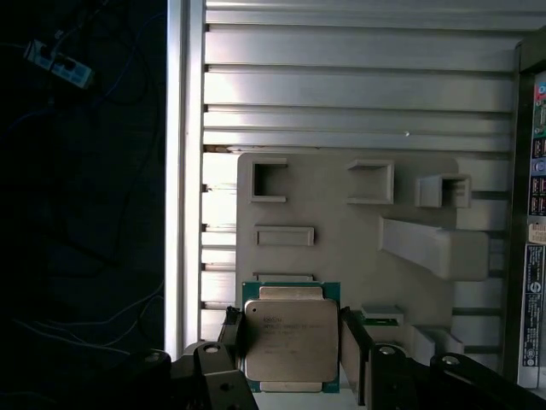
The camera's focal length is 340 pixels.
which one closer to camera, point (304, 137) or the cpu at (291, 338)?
The cpu at (291, 338).
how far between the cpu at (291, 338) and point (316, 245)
Around 19.4 cm.
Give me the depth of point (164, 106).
Around 115.7 cm.
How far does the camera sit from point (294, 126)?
Around 33.6 cm.
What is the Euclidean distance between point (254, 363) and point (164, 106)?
Around 115.5 cm.
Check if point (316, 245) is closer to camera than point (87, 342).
Yes.
